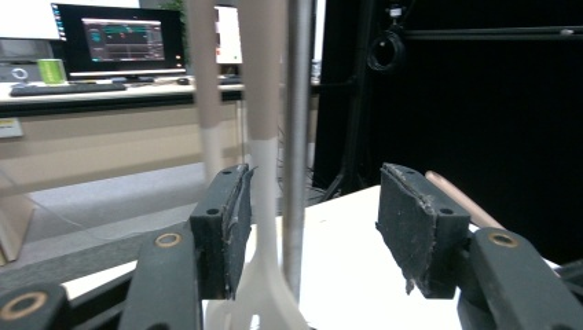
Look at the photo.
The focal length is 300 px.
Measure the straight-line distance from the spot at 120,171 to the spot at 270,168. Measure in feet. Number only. 5.2
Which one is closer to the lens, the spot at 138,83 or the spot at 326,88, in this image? spot at 326,88
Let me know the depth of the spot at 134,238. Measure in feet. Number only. 5.2
